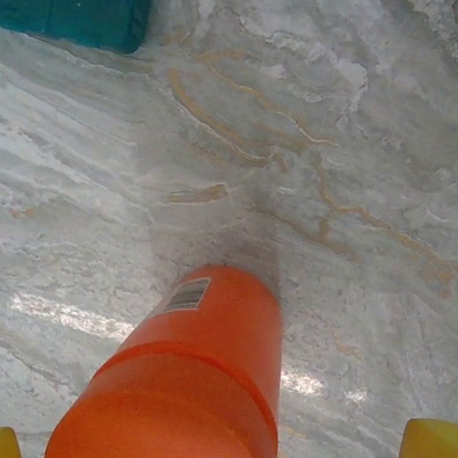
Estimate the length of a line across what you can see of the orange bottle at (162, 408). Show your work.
Real span ≈ 4.7 cm
Endpoints: (74, 406), (276, 412)
Apparent span = √((276 - 74)² + (412 - 406)²) = 202 px
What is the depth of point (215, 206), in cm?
18.8
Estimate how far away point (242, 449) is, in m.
0.089
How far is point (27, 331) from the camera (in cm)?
21.8
